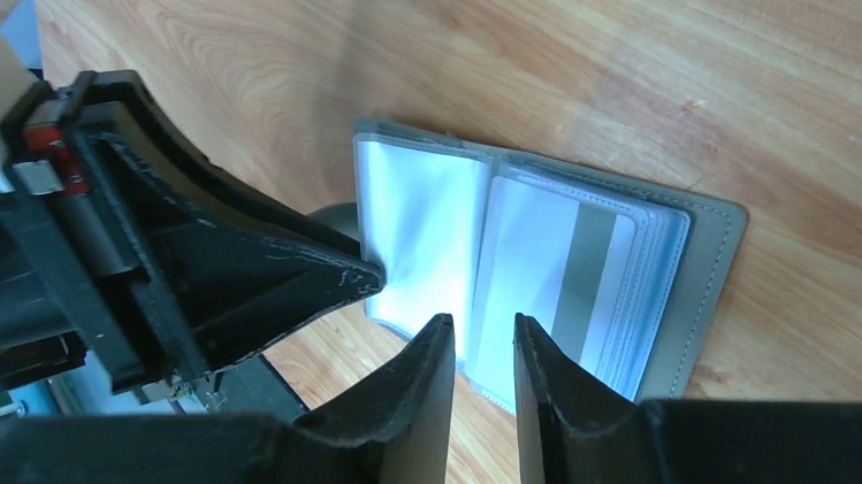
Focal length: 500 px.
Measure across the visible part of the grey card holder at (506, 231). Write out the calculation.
Actual size ≈ 14.0 cm
Edges: (364, 243), (707, 327)
Apparent size = sqrt((707 - 364)^2 + (327 - 243)^2) = 353 px
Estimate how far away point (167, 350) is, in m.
0.174
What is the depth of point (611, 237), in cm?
15.7
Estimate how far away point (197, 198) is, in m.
0.160
